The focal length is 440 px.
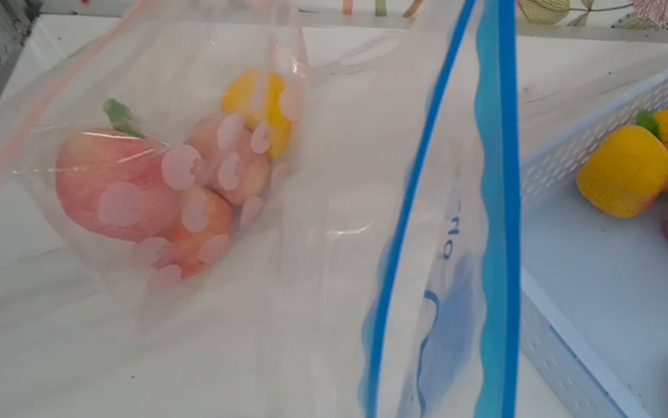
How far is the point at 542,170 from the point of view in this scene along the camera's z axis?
1.071 feet

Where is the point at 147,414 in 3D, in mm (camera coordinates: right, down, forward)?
(-123, 128, 298)

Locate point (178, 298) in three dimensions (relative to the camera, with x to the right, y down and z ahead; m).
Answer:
(-0.115, 0.063, 0.339)

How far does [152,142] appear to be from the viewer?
0.256 meters

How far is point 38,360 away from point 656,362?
1.440 feet

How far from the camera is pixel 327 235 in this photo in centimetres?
36.5

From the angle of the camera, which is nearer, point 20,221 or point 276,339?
point 276,339

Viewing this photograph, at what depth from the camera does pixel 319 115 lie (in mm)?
429

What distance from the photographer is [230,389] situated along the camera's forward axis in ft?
0.998

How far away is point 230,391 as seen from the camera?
0.304m

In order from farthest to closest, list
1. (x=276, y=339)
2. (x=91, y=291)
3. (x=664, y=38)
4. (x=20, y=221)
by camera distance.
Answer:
(x=664, y=38), (x=20, y=221), (x=91, y=291), (x=276, y=339)

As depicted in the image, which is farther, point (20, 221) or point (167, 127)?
point (20, 221)

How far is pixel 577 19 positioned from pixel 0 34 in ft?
2.105

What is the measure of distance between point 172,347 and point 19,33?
417 millimetres

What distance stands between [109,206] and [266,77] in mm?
135

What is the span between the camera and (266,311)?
33.3cm

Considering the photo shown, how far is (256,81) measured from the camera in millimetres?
316
